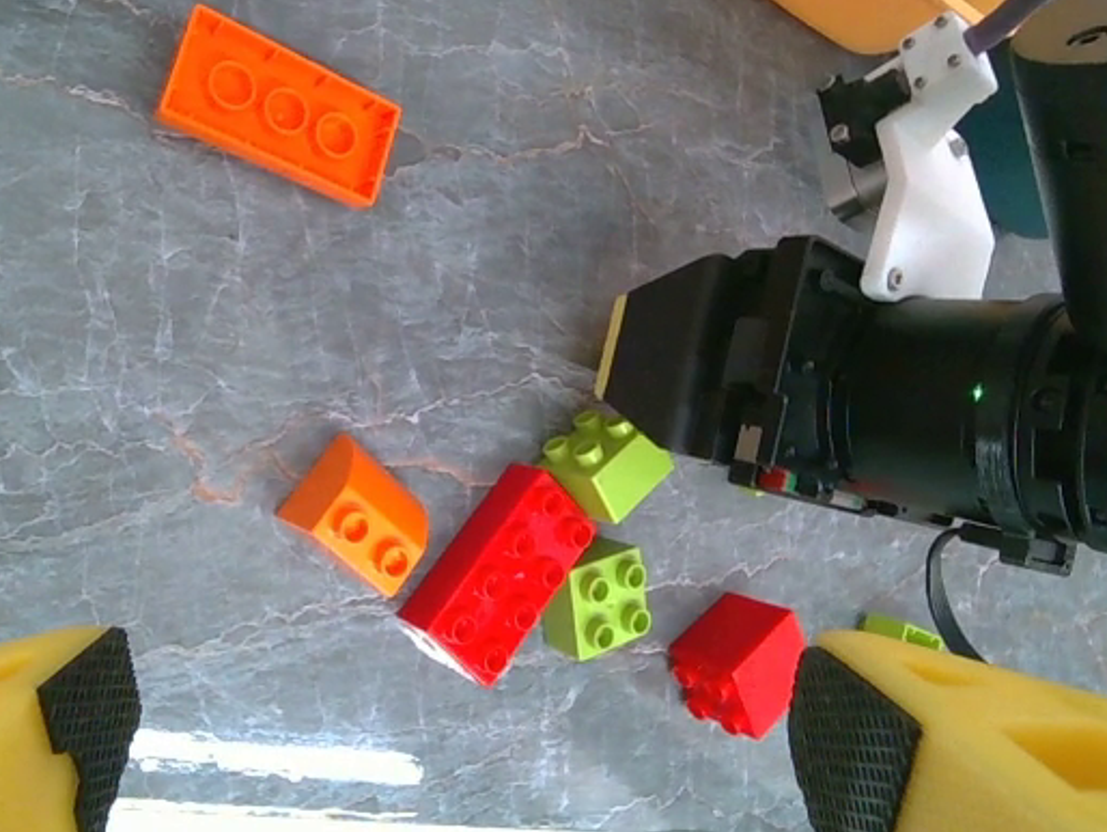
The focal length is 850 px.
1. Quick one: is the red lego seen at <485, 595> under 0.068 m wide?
yes
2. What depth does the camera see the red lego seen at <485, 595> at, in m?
The red lego seen at <485, 595> sits about 0.258 m away.
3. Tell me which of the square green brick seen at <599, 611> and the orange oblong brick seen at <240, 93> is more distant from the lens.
the square green brick
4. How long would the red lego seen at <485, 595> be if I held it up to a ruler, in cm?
6.2 cm or so.
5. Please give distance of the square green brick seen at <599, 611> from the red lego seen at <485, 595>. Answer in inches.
Looks like 1.9 in.
